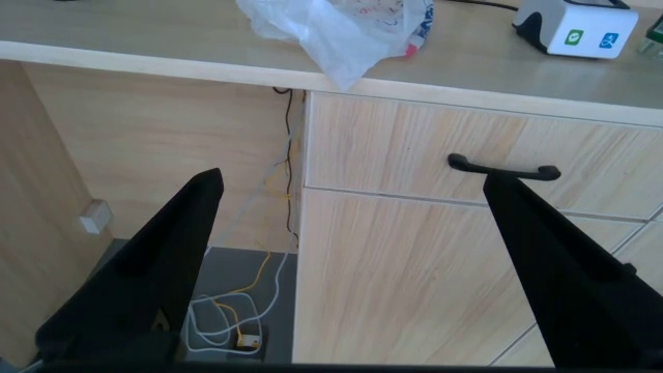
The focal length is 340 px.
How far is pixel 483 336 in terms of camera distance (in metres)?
0.672

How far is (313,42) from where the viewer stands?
0.315 meters

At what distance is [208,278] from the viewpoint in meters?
1.222

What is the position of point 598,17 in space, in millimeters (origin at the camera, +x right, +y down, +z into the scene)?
(300, -199, 386)

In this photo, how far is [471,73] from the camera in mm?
367

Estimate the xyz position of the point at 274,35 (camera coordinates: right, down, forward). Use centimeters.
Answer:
(-5.8, -14.9, 32.4)

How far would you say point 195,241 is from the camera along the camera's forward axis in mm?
106

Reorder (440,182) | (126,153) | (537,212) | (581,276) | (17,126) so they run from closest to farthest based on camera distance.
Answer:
(581,276) → (537,212) → (440,182) → (17,126) → (126,153)

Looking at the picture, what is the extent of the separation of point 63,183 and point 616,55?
1.318 metres

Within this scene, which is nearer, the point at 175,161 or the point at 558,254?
the point at 558,254

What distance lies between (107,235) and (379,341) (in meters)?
1.096

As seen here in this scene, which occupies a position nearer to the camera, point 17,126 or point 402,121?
point 402,121

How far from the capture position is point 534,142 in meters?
0.380

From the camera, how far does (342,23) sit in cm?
29.6

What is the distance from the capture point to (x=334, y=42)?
305 mm

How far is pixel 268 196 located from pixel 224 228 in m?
0.260

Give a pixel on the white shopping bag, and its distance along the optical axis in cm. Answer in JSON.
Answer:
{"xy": [342, 30], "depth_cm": 29.9}

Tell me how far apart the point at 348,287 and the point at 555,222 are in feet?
1.715
